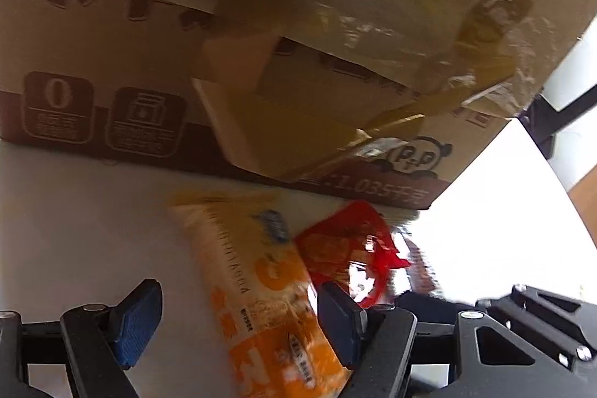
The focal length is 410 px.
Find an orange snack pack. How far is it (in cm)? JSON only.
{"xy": [256, 275], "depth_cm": 17.0}
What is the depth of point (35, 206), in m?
0.18
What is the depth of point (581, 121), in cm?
110.0
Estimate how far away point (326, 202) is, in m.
0.25
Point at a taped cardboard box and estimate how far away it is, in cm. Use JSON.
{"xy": [92, 75], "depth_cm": 17.0}
